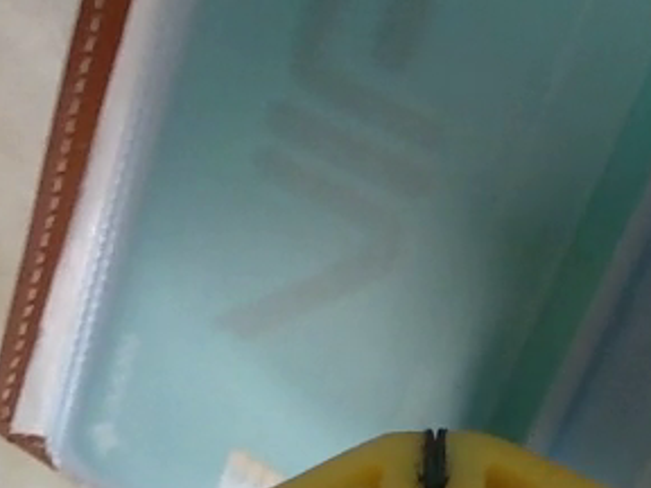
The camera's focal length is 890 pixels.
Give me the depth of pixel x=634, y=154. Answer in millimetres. ~83 mm
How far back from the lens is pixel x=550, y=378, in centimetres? ~9.4 cm
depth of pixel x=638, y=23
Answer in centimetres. ~8.1 cm
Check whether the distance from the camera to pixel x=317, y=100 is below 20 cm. Yes
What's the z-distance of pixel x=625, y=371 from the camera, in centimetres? ~8.9 cm
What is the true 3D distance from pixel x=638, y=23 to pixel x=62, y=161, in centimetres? ~8.3 cm
